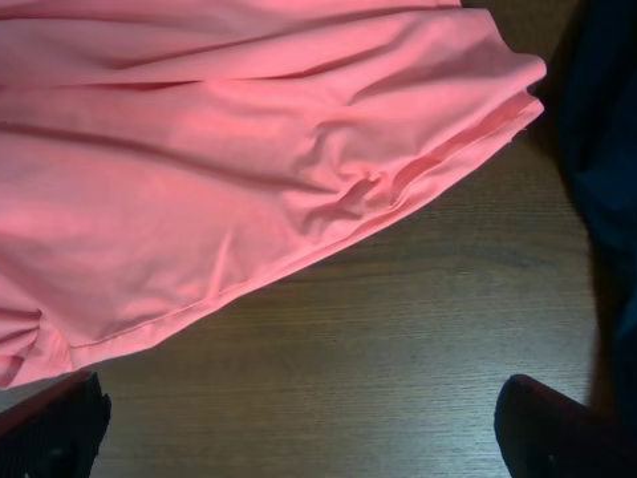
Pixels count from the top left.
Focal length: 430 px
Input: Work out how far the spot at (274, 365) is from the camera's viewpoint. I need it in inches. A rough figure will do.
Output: It's 11in away.
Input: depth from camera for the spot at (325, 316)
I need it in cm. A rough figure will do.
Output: 28cm.
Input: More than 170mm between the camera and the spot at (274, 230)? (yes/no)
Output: Yes.
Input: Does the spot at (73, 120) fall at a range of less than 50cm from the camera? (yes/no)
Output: Yes.
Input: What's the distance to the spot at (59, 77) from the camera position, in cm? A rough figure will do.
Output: I'd say 26cm.
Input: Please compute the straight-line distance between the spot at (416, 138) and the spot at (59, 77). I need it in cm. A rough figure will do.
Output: My estimate is 23cm.
